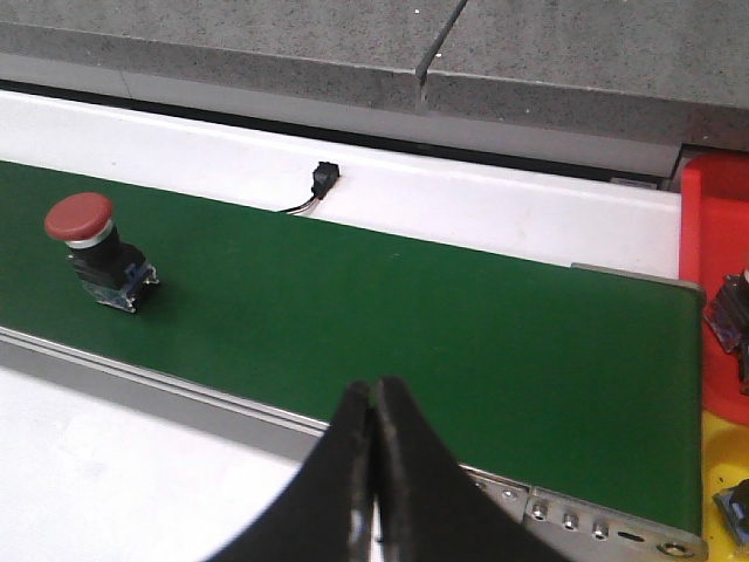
Let's figure out how wide the red button at (78, 217) is. Write numbers in words.
Four centimetres
depth check: the red button at (78, 217) vs the red tray at (714, 251), which is farther
The red tray
Taking depth into account, what's the distance between the red button at (78, 217) and the red tray at (714, 251)? Write numbers in words.
Forty-five centimetres
